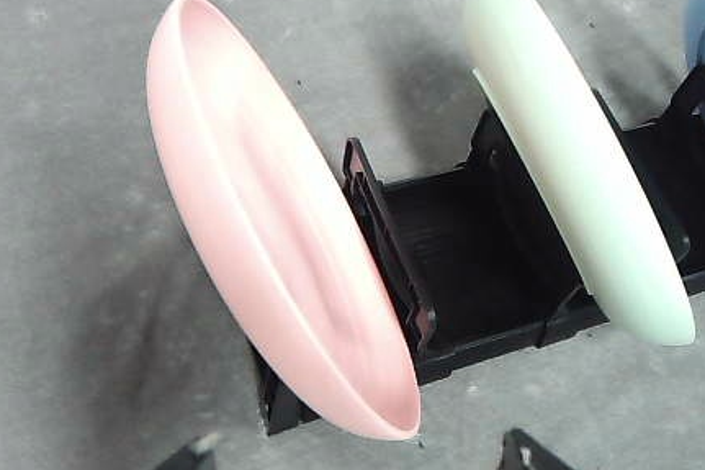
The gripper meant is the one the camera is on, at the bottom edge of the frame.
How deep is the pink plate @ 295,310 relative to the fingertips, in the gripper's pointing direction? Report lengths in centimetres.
9.8
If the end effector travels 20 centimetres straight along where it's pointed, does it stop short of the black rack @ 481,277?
Yes.
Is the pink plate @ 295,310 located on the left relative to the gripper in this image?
Yes.
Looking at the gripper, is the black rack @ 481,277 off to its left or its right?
right
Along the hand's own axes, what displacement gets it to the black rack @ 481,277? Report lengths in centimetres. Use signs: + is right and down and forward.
[6.8, 7.7, 29.1]
